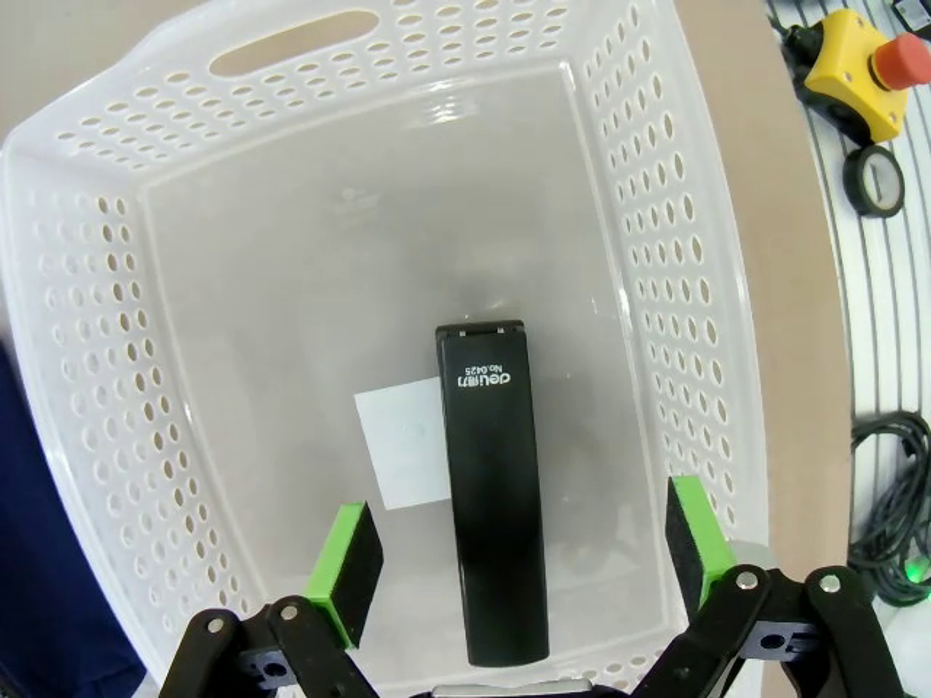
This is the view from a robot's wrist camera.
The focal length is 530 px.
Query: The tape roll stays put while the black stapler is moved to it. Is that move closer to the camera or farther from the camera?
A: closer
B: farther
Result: B
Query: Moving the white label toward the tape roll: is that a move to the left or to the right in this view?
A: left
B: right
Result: B
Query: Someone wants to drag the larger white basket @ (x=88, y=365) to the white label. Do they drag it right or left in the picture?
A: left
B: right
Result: B
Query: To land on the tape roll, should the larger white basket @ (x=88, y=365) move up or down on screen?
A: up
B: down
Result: A
